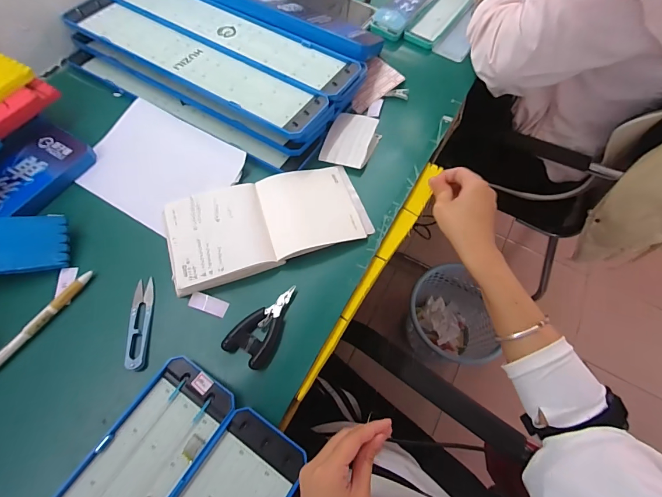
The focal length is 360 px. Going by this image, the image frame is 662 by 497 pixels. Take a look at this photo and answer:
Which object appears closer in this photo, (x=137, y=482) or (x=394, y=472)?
(x=137, y=482)

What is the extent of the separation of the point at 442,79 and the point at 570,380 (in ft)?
1.659

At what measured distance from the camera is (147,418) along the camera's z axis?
1.182 feet

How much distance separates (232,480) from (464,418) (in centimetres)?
30.4

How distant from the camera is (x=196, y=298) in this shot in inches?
16.65

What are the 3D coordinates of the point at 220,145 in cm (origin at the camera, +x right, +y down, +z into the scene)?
(-15.7, -14.6, 51.0)

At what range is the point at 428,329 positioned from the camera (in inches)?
44.29

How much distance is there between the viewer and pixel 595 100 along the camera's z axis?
645mm

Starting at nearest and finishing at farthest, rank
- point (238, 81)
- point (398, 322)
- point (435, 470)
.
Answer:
1. point (238, 81)
2. point (435, 470)
3. point (398, 322)

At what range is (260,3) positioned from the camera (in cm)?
57.9

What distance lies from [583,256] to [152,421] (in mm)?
935

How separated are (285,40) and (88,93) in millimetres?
321

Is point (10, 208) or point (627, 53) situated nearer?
point (10, 208)

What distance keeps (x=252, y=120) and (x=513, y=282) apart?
1.257ft

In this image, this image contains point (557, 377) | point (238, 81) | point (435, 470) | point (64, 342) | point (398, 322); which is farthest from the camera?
point (398, 322)

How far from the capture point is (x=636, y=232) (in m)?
0.755

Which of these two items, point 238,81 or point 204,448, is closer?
point 204,448

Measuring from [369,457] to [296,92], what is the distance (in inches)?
17.79

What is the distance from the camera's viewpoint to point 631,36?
1.670ft

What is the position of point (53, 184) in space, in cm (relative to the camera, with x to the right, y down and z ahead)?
(-37.2, -8.6, 48.2)

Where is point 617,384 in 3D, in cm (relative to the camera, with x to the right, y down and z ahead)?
(94.0, 44.5, 118.0)

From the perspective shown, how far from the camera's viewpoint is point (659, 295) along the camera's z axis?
1347 mm

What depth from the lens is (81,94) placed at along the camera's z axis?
564mm
